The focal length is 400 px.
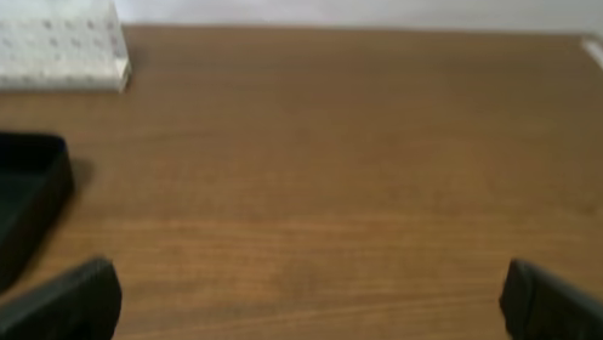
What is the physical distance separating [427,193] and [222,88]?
0.265 metres

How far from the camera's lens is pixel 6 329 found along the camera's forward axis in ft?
0.225

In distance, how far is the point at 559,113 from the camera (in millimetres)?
468

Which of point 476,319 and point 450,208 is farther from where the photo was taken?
point 450,208

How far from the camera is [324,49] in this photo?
1.835 feet

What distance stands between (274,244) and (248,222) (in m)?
0.031

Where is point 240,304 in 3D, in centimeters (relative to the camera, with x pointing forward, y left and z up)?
(27.4, 4.1, -9.1)

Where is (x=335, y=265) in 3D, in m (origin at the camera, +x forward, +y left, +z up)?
(0.300, -0.026, -0.071)

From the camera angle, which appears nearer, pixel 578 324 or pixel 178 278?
pixel 578 324

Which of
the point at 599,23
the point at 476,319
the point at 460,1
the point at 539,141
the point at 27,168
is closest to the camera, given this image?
the point at 476,319

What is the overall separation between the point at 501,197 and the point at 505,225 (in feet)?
0.112

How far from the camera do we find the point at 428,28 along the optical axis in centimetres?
62.8

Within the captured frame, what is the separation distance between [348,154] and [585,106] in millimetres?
327

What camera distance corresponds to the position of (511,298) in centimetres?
9.5

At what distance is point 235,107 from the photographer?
44.4cm

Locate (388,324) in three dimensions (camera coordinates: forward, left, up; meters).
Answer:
(0.268, -0.059, -0.104)

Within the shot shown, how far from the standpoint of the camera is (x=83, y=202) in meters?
0.333

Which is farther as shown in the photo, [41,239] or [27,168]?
[27,168]

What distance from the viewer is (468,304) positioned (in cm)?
28.1

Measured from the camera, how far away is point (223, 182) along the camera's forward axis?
35.8cm

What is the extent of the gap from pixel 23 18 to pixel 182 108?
176 mm

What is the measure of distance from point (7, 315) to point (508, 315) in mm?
106

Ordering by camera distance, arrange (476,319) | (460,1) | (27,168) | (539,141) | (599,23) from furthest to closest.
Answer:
(599,23) → (460,1) → (539,141) → (27,168) → (476,319)
